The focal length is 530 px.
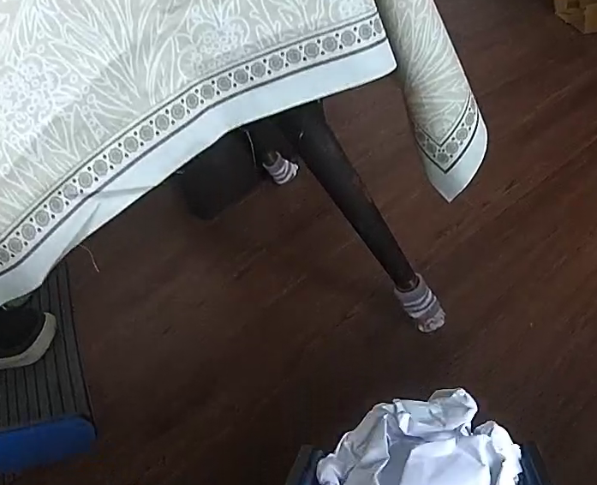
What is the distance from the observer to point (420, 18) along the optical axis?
0.39 metres

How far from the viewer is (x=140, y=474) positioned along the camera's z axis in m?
0.76

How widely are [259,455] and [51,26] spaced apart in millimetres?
603

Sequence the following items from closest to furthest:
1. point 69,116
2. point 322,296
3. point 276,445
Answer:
point 69,116
point 276,445
point 322,296

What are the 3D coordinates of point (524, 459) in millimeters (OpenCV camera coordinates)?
(44, 43, 91)

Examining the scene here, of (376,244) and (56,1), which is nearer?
(56,1)

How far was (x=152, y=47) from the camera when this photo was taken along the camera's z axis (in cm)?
34.9

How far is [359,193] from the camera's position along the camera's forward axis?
600 millimetres

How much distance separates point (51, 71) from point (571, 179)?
844 mm

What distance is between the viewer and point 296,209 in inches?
42.16

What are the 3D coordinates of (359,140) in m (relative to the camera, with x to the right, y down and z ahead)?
(0.132, -0.234, 1.181)

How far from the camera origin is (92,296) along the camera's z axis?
3.785 feet

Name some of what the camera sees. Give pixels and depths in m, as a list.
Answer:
- dark leg [367, 219]: 0.620 m
- pale green cloth [75, 24]: 0.311 m

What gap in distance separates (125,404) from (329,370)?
38.8 centimetres

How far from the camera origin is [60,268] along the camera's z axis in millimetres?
1312

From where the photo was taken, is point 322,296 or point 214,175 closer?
point 322,296

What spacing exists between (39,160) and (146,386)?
632 millimetres

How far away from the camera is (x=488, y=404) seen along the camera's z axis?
621 mm
